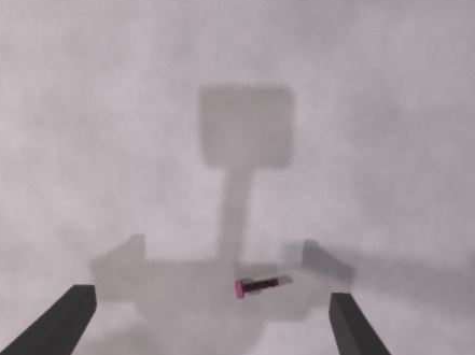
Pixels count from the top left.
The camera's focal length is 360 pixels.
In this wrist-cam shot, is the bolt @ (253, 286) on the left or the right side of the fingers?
right
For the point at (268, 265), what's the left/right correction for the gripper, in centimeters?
2.7 cm to the right
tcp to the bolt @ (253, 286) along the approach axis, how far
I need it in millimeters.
about 69 mm
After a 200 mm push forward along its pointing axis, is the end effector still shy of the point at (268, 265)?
no
